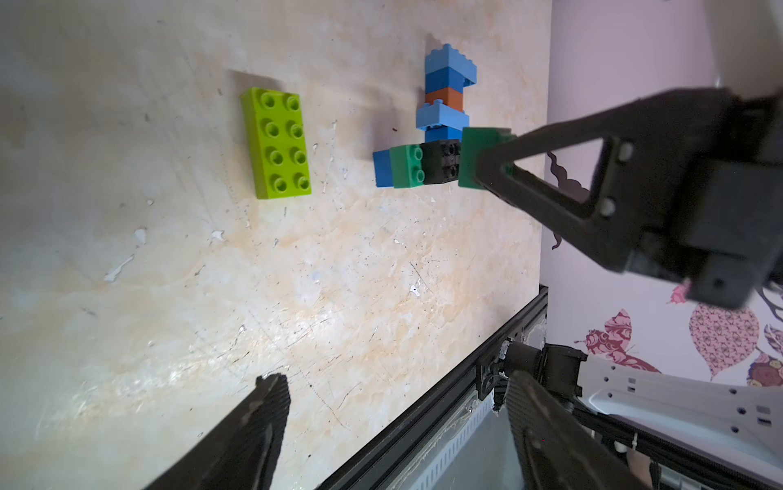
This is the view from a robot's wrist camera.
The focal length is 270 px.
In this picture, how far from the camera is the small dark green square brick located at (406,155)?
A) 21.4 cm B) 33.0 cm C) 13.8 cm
A) 21.4 cm
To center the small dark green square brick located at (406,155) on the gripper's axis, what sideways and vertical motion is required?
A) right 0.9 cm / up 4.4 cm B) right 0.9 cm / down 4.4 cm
A) right 0.9 cm / up 4.4 cm
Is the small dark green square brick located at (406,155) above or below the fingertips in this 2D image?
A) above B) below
A) above
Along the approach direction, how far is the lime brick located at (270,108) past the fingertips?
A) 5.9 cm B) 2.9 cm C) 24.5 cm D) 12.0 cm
D) 12.0 cm
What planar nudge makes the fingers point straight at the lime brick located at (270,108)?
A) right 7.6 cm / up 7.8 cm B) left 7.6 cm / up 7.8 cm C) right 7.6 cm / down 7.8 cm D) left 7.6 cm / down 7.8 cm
B) left 7.6 cm / up 7.8 cm
